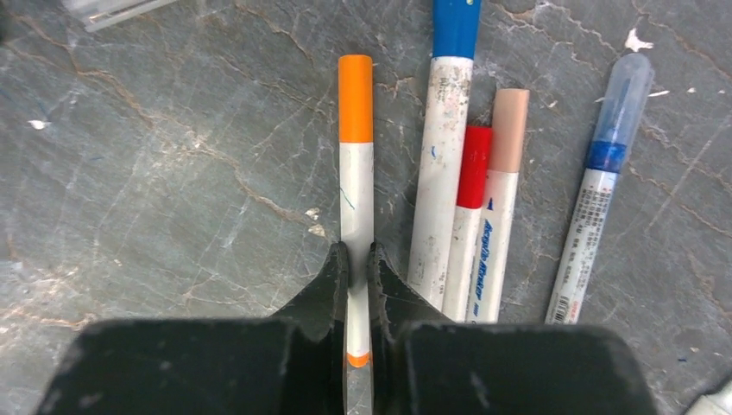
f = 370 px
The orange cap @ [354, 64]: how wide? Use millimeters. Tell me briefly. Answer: I'd estimate 12 mm.
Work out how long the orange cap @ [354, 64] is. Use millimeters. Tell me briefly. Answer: Approximately 29 mm.
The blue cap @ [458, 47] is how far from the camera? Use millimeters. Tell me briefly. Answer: It's 125 mm away.
